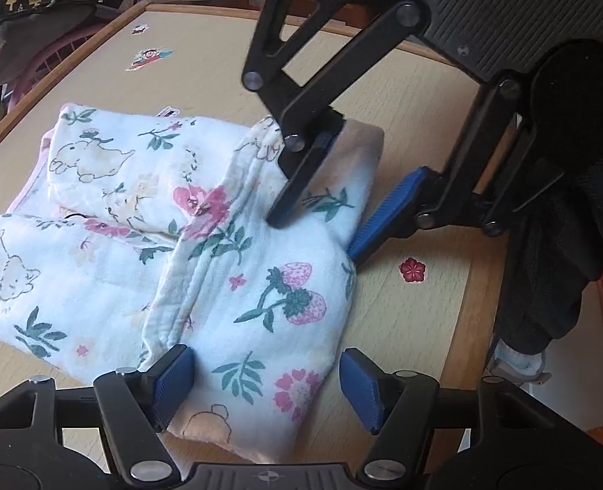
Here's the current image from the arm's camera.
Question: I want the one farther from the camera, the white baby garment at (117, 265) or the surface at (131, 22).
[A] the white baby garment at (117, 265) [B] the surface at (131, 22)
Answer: [B] the surface at (131, 22)

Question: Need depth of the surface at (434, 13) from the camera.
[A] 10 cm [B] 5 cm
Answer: [A] 10 cm

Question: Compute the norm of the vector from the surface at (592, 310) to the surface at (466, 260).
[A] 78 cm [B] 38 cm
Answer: [A] 78 cm

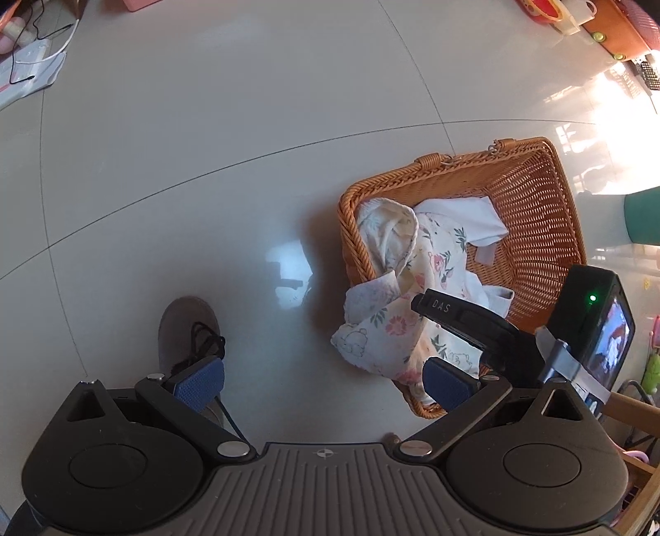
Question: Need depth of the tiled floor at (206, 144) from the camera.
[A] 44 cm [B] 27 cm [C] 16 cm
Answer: [A] 44 cm

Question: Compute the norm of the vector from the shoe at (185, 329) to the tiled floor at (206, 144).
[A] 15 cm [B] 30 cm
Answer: [B] 30 cm

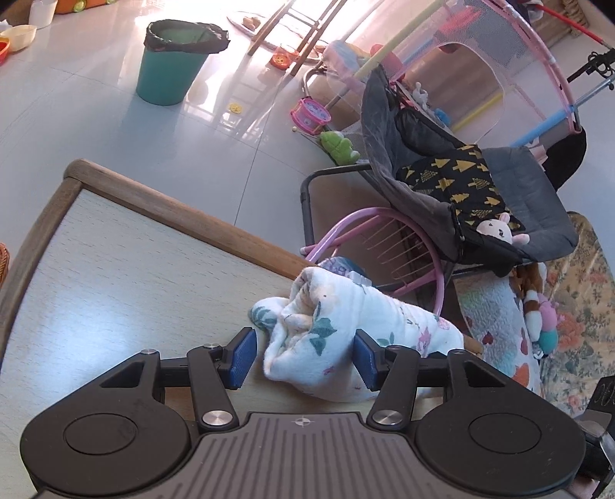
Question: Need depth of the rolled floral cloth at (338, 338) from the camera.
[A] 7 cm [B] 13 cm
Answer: [B] 13 cm

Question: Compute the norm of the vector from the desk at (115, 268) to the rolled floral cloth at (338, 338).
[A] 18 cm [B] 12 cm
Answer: [B] 12 cm

